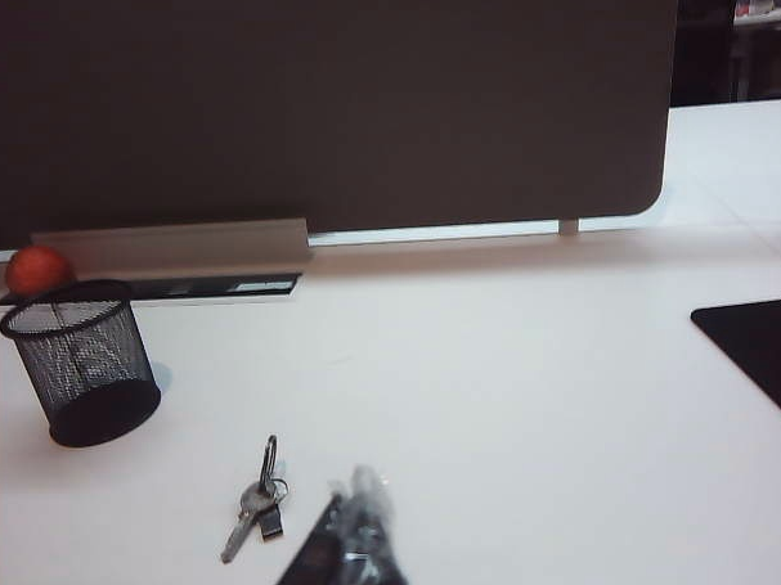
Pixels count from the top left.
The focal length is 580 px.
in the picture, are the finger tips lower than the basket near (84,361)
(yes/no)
Yes.
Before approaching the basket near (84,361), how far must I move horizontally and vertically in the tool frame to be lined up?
You'd move 23.0 cm to the left and 19.5 cm down.
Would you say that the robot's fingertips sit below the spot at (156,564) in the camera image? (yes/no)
No.
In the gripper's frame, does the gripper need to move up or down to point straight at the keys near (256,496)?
In the gripper frame, pointing straight at the keys near (256,496) requires the gripper to move down.
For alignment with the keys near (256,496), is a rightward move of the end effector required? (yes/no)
No
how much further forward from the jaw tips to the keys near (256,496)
About 17.9 cm along the axis.
